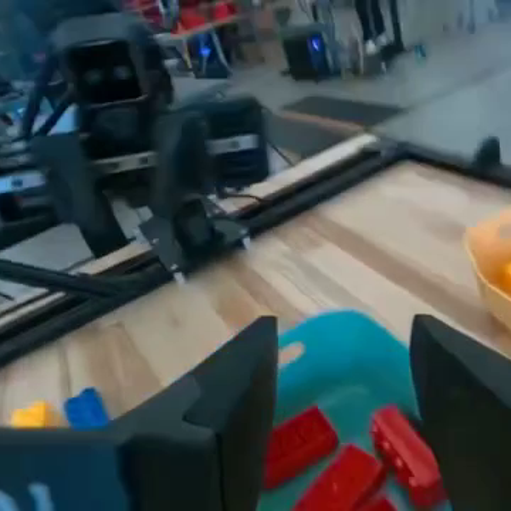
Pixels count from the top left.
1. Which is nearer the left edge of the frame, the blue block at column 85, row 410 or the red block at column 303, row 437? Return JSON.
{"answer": "the blue block"}
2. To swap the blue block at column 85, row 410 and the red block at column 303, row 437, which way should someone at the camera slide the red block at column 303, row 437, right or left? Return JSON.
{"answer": "left"}
